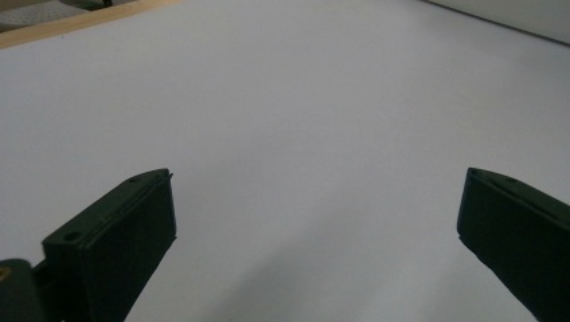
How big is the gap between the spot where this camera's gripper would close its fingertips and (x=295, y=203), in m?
0.062

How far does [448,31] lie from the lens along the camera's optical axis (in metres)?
0.331

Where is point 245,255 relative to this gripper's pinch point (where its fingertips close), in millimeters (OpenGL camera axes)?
(-30, -42, -38)

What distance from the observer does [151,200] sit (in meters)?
0.077

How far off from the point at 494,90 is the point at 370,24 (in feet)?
0.497

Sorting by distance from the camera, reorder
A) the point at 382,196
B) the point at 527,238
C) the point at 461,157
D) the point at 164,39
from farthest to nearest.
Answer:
the point at 164,39 > the point at 461,157 > the point at 382,196 > the point at 527,238

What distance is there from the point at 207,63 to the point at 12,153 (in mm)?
160

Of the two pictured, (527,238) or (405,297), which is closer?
(527,238)

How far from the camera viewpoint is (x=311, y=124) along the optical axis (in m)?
0.221

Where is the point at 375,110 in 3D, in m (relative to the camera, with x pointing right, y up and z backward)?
(0.072, 0.041, -0.233)

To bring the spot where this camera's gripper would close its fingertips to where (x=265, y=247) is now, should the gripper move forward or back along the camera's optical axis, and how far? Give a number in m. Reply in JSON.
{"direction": "forward", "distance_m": 0.041}

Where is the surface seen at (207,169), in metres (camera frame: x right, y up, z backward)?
(-0.050, -0.005, -0.189)

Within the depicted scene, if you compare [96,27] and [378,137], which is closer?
[378,137]

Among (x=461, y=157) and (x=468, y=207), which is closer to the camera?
(x=468, y=207)

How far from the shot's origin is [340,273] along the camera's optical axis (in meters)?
0.146

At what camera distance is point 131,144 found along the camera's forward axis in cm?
20.2

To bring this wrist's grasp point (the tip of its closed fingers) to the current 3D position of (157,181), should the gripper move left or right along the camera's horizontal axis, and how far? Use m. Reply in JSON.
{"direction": "left", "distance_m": 0.045}

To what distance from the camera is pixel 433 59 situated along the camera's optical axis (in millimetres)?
288

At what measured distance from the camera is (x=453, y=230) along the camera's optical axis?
0.164 m

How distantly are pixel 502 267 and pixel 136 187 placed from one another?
3.90 inches

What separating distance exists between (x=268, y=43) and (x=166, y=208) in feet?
0.839

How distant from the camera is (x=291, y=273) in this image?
146 mm

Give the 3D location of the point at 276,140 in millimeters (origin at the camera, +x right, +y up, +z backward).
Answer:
(-6, 15, -208)

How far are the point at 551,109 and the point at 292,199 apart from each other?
236mm

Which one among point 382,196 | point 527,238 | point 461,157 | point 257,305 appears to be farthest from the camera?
point 461,157

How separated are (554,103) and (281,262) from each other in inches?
10.56

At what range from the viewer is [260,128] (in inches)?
8.52
